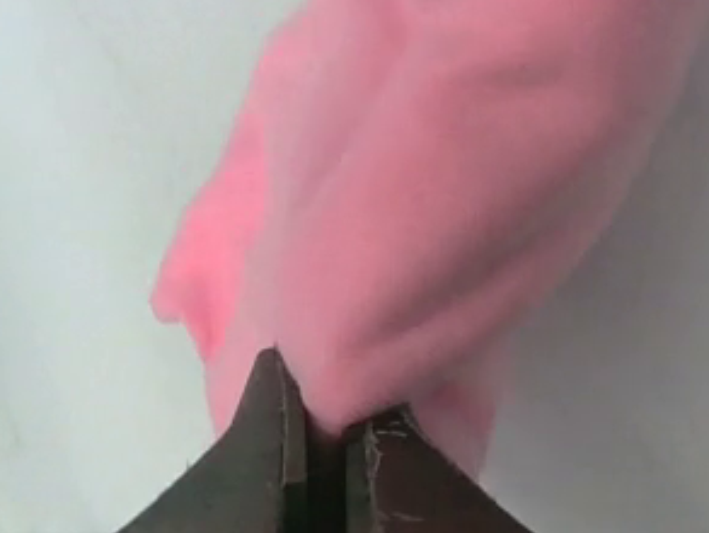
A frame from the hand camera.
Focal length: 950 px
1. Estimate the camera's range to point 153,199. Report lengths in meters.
0.409 m.
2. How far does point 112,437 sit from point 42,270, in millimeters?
125 mm.
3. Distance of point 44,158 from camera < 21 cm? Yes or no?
No.
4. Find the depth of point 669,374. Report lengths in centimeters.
21.3 cm.
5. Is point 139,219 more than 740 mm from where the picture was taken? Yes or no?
No.
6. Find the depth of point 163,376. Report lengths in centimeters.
38.9 cm.
